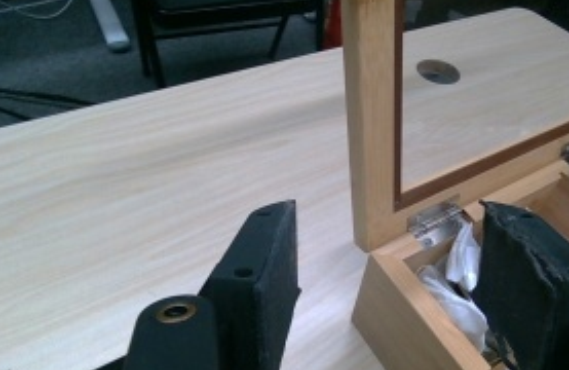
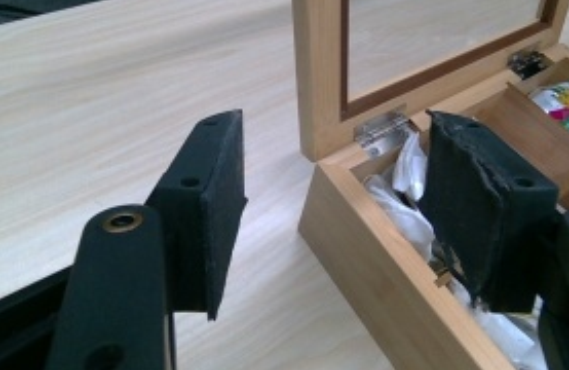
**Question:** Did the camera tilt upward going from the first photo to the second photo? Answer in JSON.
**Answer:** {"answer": "no"}

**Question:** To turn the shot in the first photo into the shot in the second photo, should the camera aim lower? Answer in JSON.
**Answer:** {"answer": "yes"}

